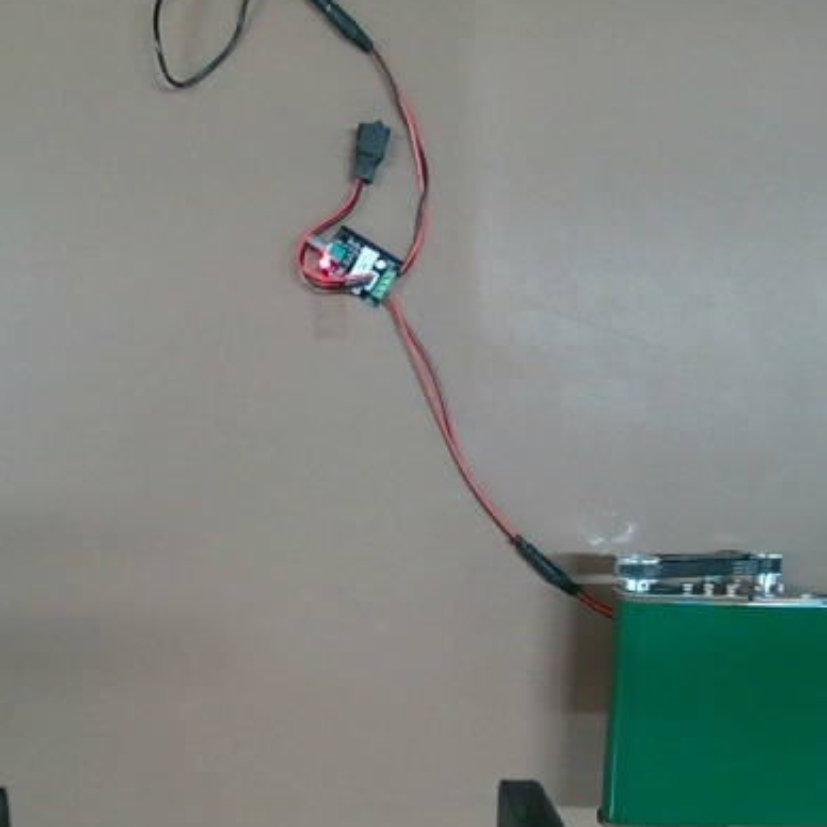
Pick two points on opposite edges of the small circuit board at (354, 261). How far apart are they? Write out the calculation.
True size ~ 4.9 cm
Endpoints: (329, 245), (389, 285)
Size in the image = sqrt((389 - 329)**2 + (285 - 245)**2) = 72 px
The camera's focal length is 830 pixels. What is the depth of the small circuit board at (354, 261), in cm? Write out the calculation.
Distance from the camera = focal length * true size / size in the image = 830 * 4.9 / 72 = 56.5 cm
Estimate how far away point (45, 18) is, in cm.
54.2
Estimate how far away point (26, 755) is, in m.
0.596
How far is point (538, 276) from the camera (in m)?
0.566
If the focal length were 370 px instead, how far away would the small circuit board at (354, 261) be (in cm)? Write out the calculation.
Distance from the camera = focal length * true size / size in the image = 370 * 4.9 / 72 = 25.2 cm
